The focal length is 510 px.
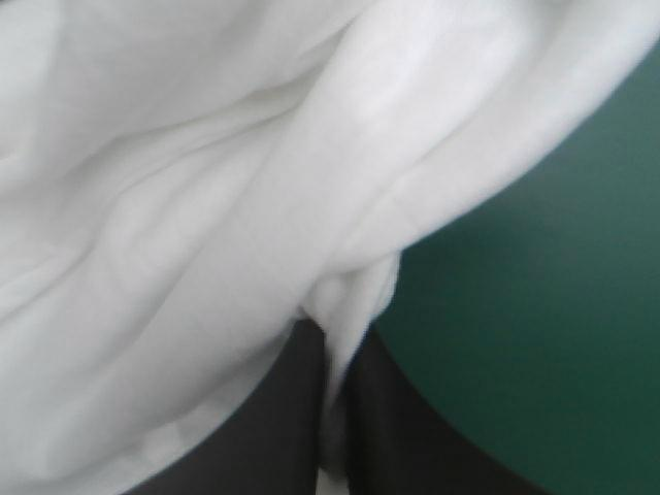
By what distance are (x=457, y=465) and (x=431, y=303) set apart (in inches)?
3.52

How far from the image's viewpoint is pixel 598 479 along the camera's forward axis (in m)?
0.17

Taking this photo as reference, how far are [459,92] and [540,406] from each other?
4.27 inches

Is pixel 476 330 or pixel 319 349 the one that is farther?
pixel 476 330

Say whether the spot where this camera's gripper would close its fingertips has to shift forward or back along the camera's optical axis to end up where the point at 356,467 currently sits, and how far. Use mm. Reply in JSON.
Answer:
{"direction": "back", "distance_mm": 37}

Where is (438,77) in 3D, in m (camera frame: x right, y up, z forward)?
(0.024, 0.031, 0.110)

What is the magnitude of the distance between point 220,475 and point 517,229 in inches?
4.34

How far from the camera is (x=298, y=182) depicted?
11.2 cm

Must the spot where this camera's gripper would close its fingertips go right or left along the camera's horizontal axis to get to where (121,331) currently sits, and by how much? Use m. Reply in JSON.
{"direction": "left", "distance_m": 0.055}

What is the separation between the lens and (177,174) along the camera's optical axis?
13.0 centimetres

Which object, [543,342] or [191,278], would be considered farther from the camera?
[543,342]

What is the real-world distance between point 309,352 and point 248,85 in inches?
2.61

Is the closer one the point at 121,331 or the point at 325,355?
the point at 325,355

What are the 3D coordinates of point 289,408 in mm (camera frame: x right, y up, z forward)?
(-6, -29, 81)

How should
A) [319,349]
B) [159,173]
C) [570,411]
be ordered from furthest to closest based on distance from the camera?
[570,411] > [159,173] > [319,349]

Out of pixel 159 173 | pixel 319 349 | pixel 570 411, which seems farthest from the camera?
pixel 570 411

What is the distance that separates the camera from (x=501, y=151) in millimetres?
111

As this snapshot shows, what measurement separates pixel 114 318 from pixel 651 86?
0.488ft

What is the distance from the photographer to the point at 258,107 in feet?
0.42

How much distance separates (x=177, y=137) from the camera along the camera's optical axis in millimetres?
132

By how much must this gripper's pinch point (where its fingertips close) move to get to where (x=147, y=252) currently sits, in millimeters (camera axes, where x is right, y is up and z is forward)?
(-46, 25, 4)

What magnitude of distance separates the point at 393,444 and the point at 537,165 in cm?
9.5

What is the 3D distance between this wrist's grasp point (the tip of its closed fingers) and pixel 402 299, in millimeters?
39

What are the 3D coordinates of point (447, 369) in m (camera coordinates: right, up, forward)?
(0.037, -0.046, 0.161)

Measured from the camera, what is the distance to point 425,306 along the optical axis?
0.15 metres

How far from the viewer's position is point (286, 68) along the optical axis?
0.12 meters

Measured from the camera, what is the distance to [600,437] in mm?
165
